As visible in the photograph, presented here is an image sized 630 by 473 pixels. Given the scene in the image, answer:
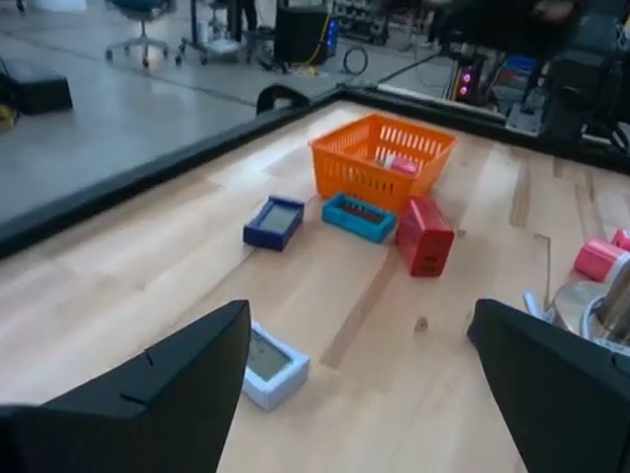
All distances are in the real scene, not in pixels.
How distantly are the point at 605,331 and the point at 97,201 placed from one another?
0.40m

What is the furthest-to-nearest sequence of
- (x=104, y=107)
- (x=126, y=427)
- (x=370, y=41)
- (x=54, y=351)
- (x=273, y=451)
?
1. (x=370, y=41)
2. (x=104, y=107)
3. (x=54, y=351)
4. (x=273, y=451)
5. (x=126, y=427)

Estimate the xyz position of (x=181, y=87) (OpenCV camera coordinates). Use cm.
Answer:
(-110.6, -123.8, 356.7)

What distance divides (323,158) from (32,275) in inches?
10.08

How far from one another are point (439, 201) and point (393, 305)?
196mm

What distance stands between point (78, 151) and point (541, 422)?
2735 millimetres

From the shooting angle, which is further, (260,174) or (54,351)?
(260,174)

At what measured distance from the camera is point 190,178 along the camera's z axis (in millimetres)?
443

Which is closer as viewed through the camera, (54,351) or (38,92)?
(54,351)

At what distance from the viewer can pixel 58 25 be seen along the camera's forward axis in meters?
4.90

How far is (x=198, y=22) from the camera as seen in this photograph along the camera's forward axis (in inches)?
183.90

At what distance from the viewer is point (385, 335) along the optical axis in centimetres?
28.2

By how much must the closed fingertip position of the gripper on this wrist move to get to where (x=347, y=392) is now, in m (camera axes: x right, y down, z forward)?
(0.005, 0.069, 0.133)

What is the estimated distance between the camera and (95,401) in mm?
58

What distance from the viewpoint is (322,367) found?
10.07 inches

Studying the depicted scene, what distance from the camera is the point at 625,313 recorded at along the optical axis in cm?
27.3

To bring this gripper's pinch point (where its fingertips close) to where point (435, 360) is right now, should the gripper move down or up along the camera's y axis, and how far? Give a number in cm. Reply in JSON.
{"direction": "down", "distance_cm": 5.9}

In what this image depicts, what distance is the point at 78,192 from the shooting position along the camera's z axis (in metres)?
0.36

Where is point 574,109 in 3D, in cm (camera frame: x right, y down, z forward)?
(38.2, -18.7, 61.3)

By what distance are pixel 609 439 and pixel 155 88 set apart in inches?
151.54

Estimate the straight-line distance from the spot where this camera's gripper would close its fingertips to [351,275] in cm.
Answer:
22.8

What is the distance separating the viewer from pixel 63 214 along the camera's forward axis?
34.1cm

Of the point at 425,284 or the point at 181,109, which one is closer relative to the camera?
the point at 425,284

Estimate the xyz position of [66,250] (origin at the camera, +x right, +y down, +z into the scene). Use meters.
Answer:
(-0.187, 0.010, 0.324)

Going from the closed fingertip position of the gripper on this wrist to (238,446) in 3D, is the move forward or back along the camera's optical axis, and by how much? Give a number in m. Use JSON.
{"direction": "forward", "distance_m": 0.100}

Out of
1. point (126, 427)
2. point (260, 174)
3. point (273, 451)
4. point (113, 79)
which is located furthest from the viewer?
point (113, 79)

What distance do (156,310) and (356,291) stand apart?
141 millimetres
